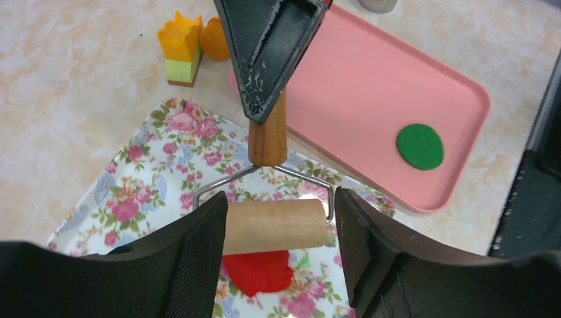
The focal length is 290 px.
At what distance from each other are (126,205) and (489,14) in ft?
2.015

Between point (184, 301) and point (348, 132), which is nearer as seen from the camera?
point (184, 301)

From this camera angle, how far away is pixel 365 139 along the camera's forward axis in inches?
13.99

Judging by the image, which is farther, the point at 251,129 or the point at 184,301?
the point at 251,129

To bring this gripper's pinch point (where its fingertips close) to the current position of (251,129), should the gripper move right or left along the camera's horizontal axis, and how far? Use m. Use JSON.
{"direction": "left", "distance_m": 0.024}

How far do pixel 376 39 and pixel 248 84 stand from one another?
320 mm

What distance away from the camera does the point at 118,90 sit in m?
0.355

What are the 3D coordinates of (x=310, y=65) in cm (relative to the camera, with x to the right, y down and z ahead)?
(3.5, -12.9, 39.5)

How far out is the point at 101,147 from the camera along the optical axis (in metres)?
0.322

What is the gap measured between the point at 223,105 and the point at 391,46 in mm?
263

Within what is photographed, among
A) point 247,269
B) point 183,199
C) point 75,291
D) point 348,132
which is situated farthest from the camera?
point 348,132

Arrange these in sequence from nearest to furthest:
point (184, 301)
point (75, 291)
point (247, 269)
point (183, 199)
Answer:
point (75, 291)
point (184, 301)
point (247, 269)
point (183, 199)

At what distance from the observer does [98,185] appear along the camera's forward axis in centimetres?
29.1

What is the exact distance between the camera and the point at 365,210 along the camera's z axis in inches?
4.42

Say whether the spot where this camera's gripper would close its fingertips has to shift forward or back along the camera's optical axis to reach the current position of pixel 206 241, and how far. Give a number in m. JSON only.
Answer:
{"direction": "back", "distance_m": 0.049}

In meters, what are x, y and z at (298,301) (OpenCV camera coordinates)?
(0.013, 0.137, 0.274)

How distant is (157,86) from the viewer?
36.2 cm

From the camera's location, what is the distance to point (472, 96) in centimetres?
39.7

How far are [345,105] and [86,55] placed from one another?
34.6cm

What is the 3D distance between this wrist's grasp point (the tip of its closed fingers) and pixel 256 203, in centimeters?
9.1

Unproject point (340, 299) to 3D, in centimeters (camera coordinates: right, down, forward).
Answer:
(5.4, 13.7, 27.9)

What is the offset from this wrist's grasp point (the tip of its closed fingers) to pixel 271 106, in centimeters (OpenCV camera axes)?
(-0.9, -5.3, 3.6)

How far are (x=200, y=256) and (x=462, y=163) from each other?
352mm

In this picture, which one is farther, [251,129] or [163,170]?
[163,170]

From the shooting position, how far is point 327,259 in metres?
0.293

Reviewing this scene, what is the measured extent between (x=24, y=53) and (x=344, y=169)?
0.433m

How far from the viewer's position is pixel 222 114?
1.159ft
